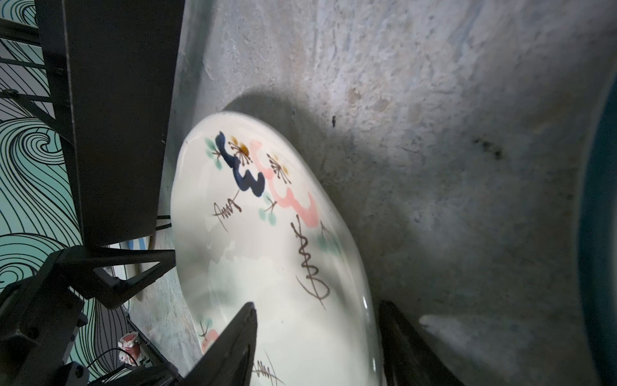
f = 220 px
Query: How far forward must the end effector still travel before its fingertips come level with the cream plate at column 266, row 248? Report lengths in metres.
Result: 0.040
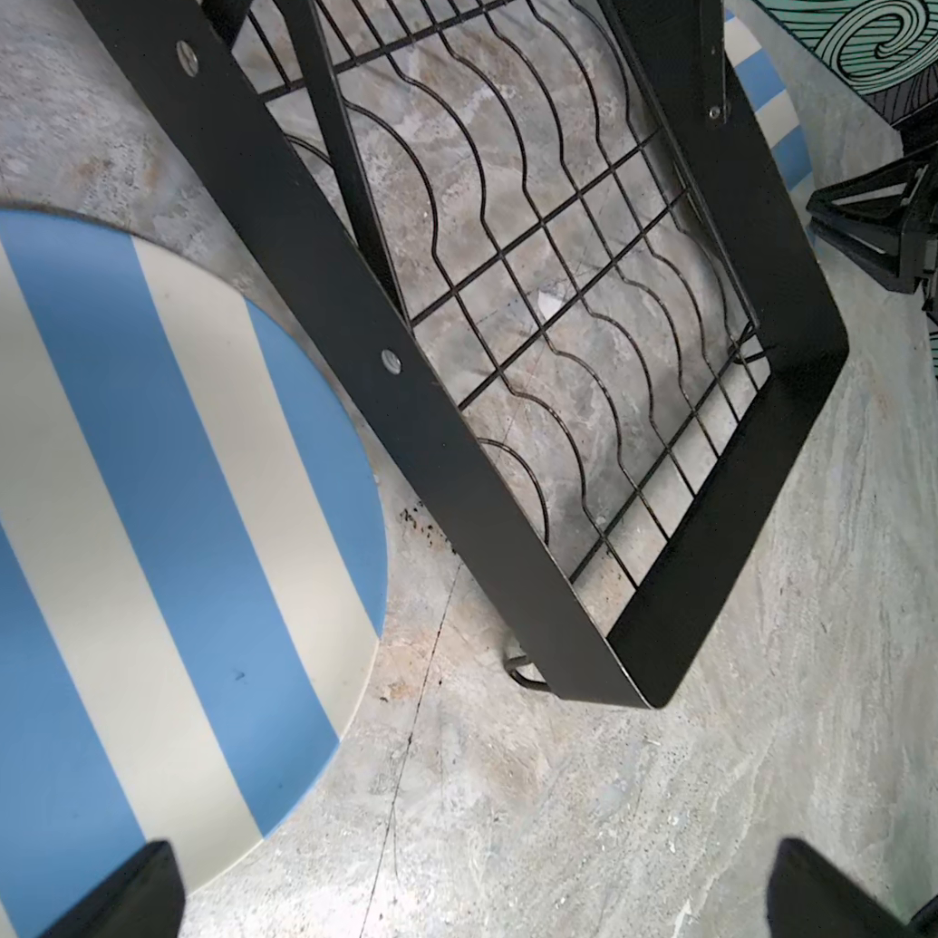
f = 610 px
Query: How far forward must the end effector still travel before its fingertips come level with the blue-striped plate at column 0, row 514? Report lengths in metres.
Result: 0.101
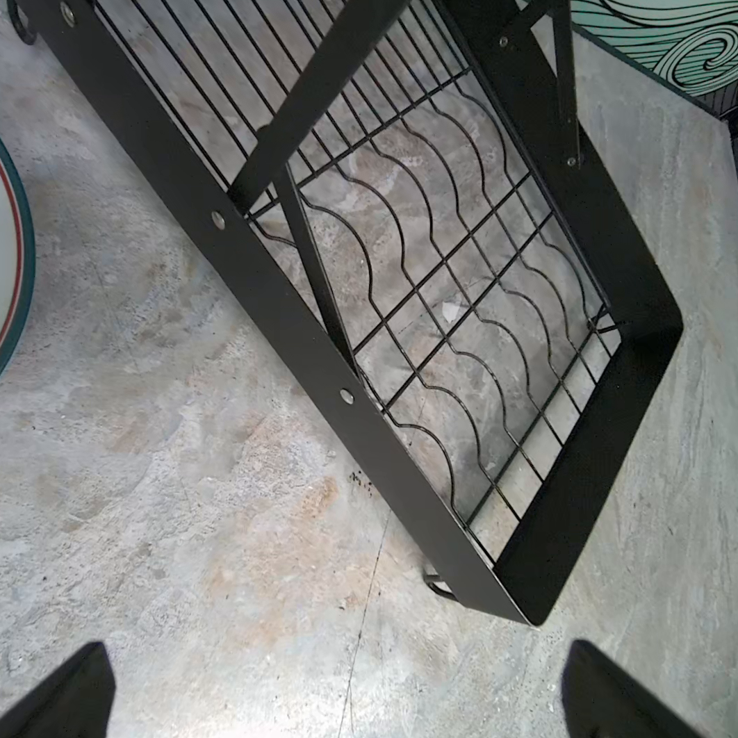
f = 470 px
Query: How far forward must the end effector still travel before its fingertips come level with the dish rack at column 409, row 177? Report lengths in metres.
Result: 0.285
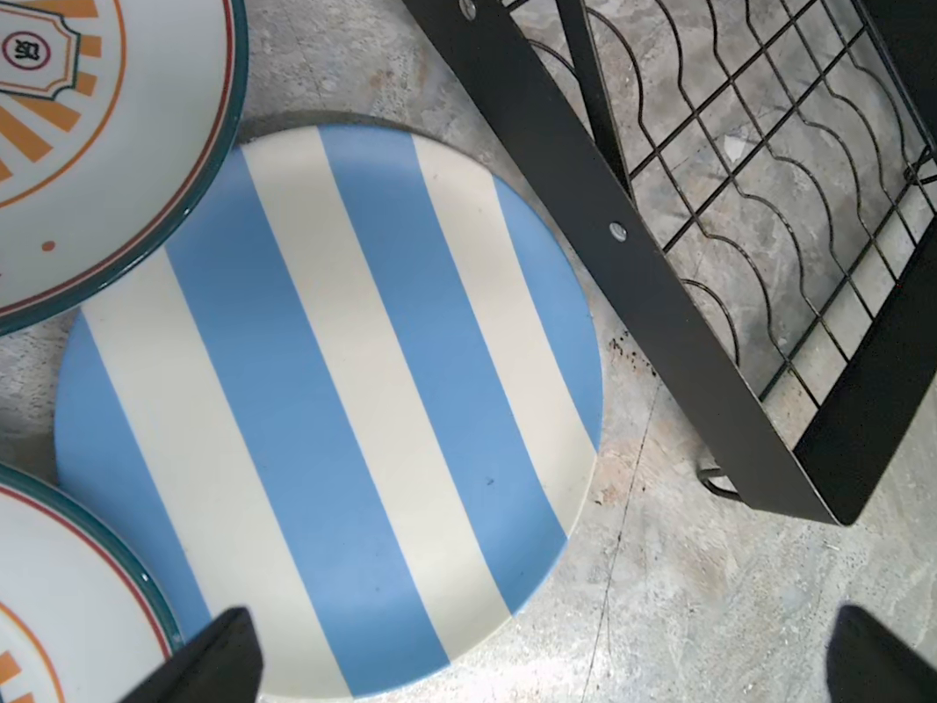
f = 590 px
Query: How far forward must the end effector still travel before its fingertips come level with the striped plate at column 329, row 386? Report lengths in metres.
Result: 0.129
